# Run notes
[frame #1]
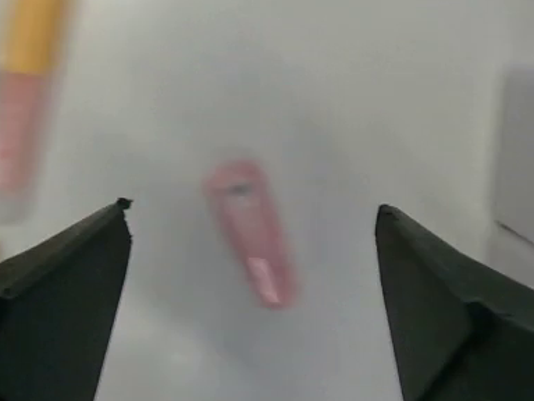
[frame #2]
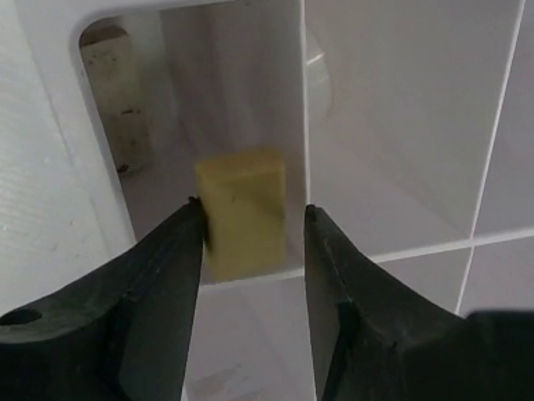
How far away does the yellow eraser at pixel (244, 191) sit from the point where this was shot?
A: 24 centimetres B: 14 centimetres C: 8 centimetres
B: 14 centimetres
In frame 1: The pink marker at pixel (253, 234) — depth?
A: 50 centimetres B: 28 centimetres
B: 28 centimetres
